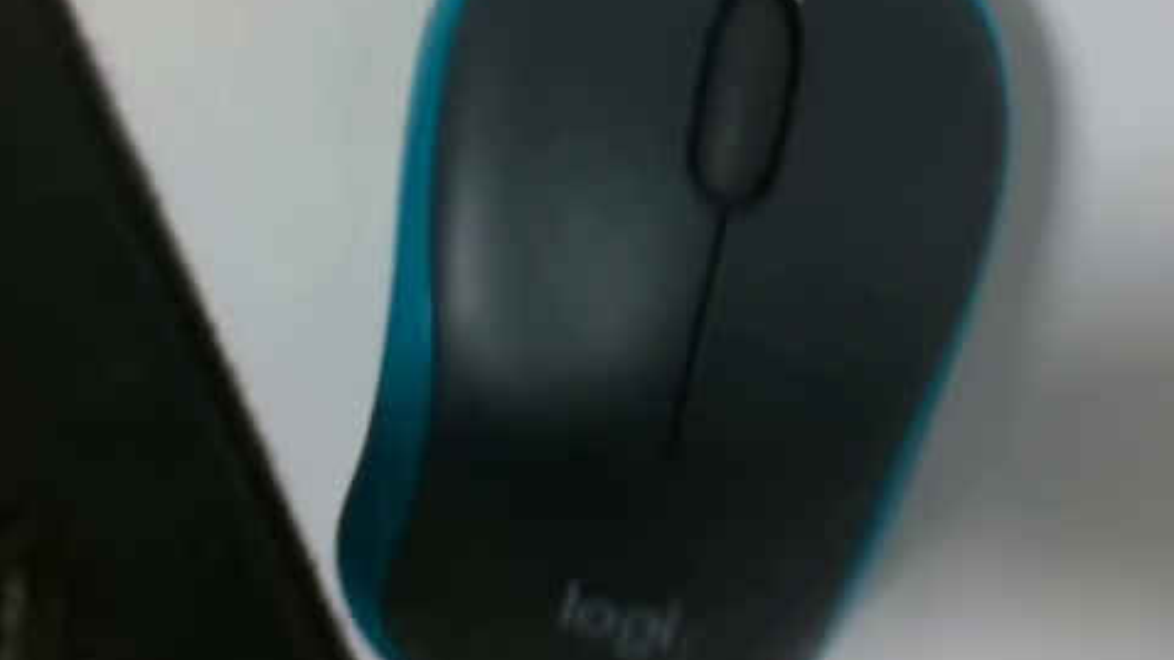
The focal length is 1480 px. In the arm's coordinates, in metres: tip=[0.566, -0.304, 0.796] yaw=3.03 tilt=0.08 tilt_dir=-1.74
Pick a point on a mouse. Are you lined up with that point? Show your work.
Mouse: at (705, 151)
Spot straight below the gripper: (633, 521)
Gap right in the image ~ 0.006 m
Gap up in the image ~ 0.033 m
Image right, in the arm's axes = (cos(yaw), sin(yaw)) = (cos(3.03), sin(3.03)) = (-0.994, 0.111)
Image up, in the arm's axes = (-sin(yaw), cos(yaw)) = (-0.111, -0.994)
Move = gap right * image right + gap up * image up = 0.006 * (-0.994, 0.111) + 0.033 * (-0.111, -0.994) = (-0.010, -0.032) m
New position = tip + move = (0.566, -0.304) + (-0.010, -0.032) = (0.556, -0.336) m
Length of the move = sqrt((-0.010)**2 + (-0.032)**2) = 0.034 m
Lined up (within 0.02 m)? 0.034 >= 0.02, so no
